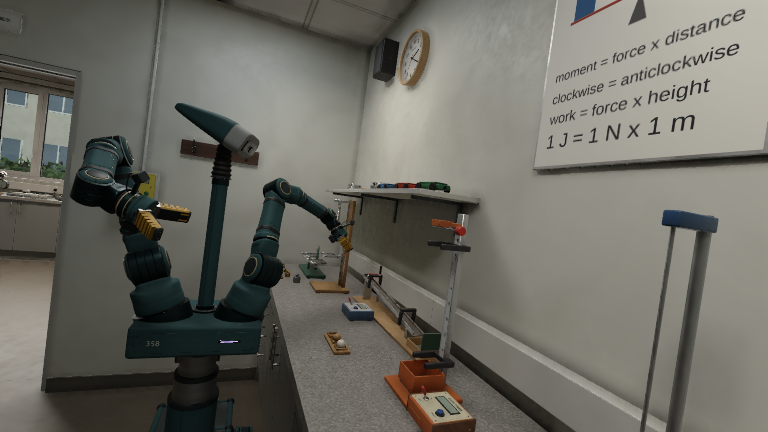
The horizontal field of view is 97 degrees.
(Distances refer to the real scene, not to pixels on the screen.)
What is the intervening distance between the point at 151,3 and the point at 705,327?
3079mm

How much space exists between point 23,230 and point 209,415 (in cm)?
582.2

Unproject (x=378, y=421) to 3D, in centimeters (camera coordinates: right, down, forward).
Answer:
(-1.4, 50.9, 85.0)

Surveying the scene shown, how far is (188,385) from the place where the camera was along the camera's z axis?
1.17 m

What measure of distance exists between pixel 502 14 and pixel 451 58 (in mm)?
337

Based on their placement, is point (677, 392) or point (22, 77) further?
point (22, 77)

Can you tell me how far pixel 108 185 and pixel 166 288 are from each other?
45.3 centimetres

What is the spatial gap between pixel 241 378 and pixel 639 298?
8.787ft

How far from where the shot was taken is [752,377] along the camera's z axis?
1.884 feet

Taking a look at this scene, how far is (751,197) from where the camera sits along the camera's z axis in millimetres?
601

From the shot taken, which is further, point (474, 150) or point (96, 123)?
point (96, 123)

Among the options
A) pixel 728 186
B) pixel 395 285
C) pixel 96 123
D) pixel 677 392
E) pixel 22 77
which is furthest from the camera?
pixel 22 77

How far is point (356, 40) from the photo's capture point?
267.9 centimetres

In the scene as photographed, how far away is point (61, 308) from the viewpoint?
7.103 feet

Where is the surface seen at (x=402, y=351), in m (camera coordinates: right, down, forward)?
(0.070, 0.510, 1.291)

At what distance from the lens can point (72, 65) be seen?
2.10m

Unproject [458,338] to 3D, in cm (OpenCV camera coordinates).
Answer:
(26.8, 44.1, 123.4)

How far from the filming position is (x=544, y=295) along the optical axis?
0.97 metres

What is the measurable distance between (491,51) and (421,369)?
3.880 ft

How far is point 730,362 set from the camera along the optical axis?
0.60 m

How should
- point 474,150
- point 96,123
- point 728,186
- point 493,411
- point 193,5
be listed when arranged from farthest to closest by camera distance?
point 193,5 > point 96,123 > point 474,150 > point 493,411 > point 728,186

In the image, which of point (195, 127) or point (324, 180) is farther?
point (324, 180)

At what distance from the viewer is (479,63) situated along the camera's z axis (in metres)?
1.39
